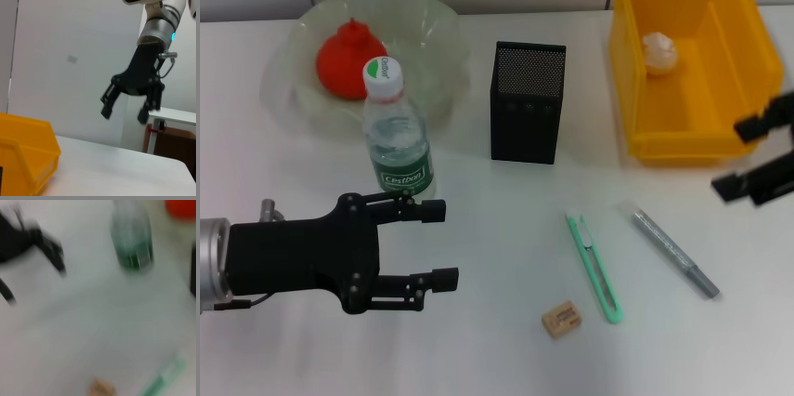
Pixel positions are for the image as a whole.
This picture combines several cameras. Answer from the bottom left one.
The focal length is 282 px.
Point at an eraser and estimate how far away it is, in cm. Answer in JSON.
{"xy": [101, 388], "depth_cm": 38.6}
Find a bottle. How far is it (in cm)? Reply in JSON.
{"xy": [132, 241], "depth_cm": 44.7}
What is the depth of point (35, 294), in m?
0.518
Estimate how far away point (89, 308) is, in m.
0.477
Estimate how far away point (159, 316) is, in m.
0.445
